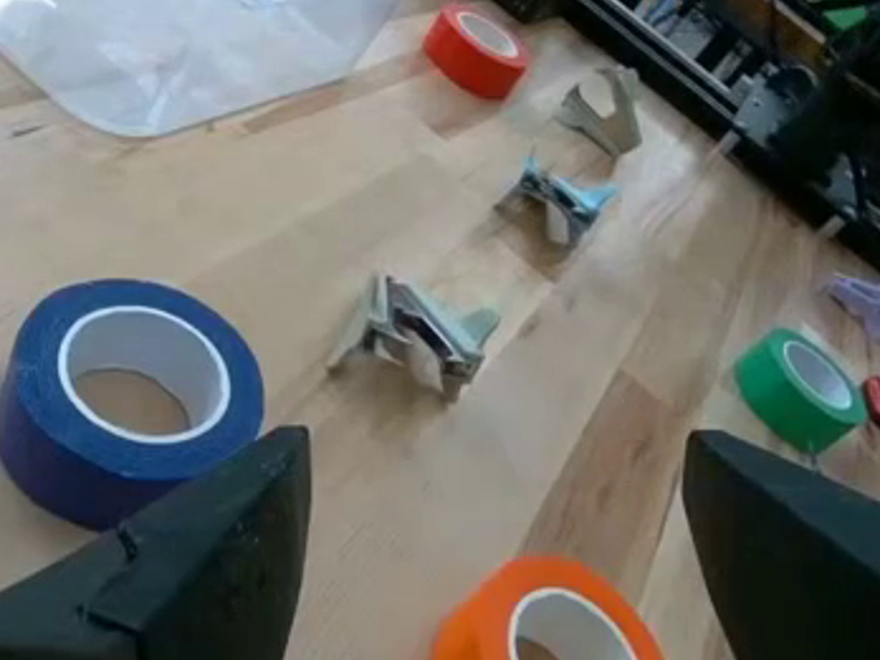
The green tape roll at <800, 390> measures 0.057 m across.
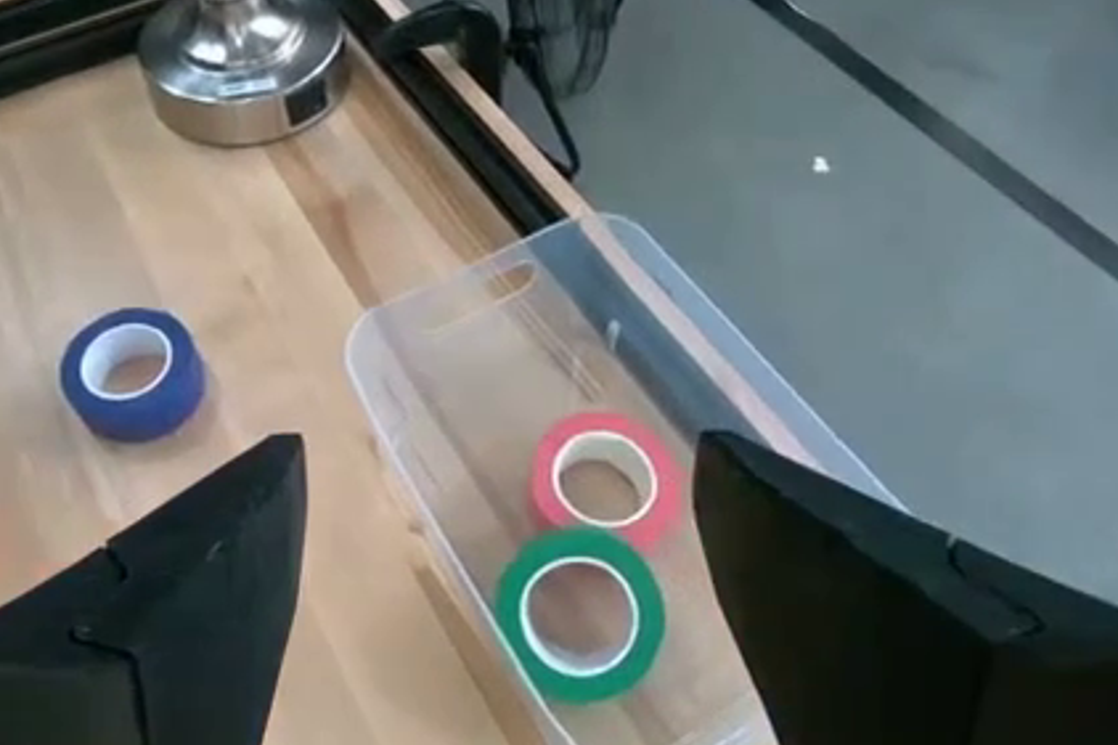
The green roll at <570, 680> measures 0.057 m across.
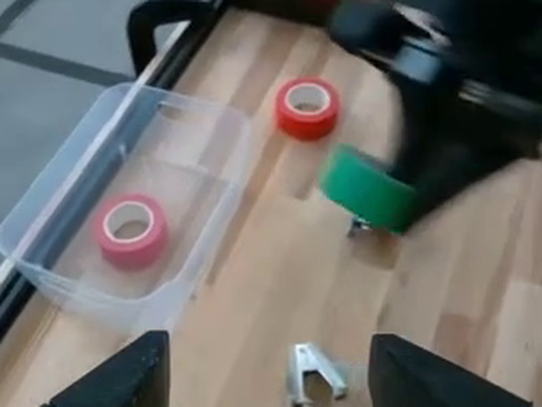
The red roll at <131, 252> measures 0.060 m across.
